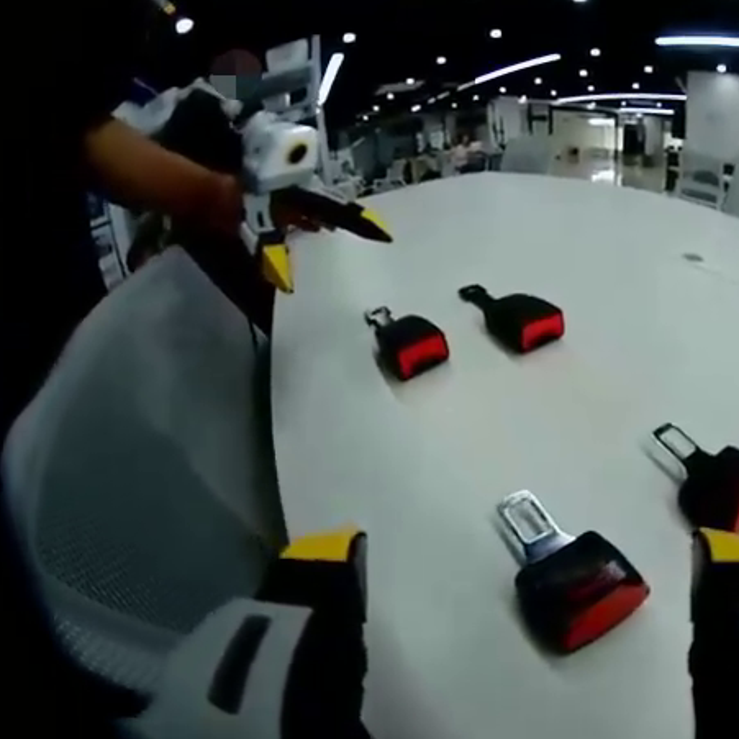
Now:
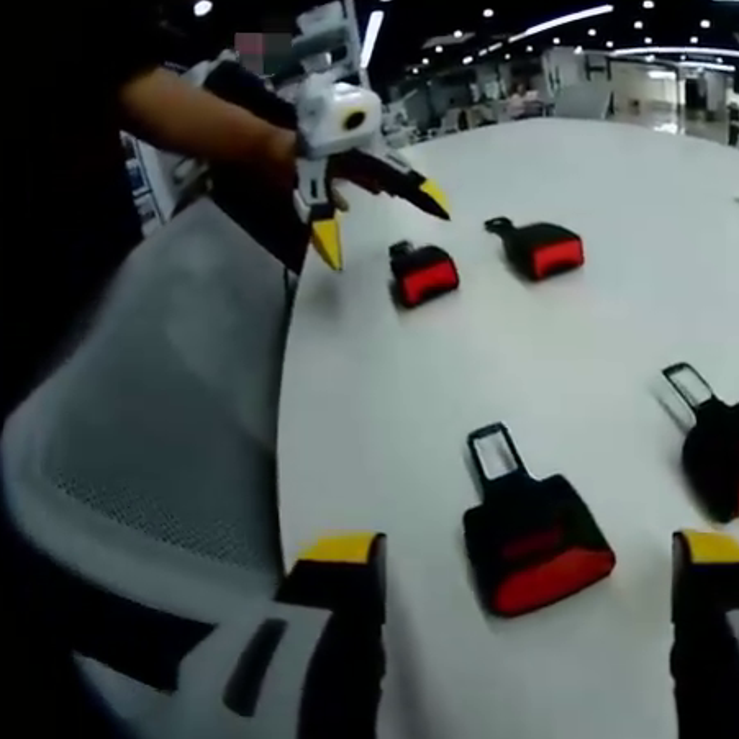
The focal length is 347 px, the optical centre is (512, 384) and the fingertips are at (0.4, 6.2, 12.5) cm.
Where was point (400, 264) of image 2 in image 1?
[388, 336]
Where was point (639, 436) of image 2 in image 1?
[639, 490]
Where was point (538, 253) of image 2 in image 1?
[525, 327]
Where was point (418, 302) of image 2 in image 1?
[412, 375]
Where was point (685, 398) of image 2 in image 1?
[674, 453]
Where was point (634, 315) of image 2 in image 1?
[616, 381]
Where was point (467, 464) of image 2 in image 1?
[501, 532]
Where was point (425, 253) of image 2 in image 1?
[411, 324]
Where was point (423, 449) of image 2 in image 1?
[452, 522]
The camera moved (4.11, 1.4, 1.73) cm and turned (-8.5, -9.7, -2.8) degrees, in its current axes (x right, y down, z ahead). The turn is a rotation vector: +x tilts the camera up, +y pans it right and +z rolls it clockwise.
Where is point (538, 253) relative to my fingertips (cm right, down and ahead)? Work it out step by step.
In image 1: (525, 327)
Lens distortion: small
Without the rotation = (525, 327) rotated by (8.5, 9.7, 2.8) degrees = (591, 273)
Parallax in x = 591 - 538 = 53 px
Pixels from centre = 591 - 512 = 79 px
Depth = (focal length × move right - pixels from centre × move ahead) / parallax = (347 × 4.11 - 79 × 1.73) / 53 = (1426.17 - 136.67) / 53 = 1289.5 / 53 = 24.3 cm
Right of the camera ≈ 1.9 cm
Down from the camera ≈ -9.7 cm
Offset = (right, down, depth) - fingertips = (1.9, -9.7, 24.3) - (0.4, 6.2, 12.5) = (1.5, -15.9, 11.8) cm
Between the fingers? no
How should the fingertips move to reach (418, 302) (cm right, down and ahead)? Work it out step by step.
In image 1: (412, 375)
Lens distortion: small
Without the rotation = (412, 375) rotated by (8.5, 9.7, 2.8) degrees = (474, 321)
Parallax in x = 474 - 418 = 56 px
Pixels from centre = 474 - 512 = -38 px
Depth = (focal length × move right - pixels from centre × move ahead) / parallax = (347 × 4.11 - (-38) × 1.73) / 56 = (1426.17 - (-65.74)) / 56 = 1491.91 / 56 = 26.6 cm
Right of the camera ≈ -7.5 cm
Down from the camera ≈ -6.6 cm
Offset = (right, down, depth) - fingertips = (-7.5, -6.6, 26.6) - (0.4, 6.2, 12.5) = (-7.9, -12.8, 14.1) cm
Between the fingers? no
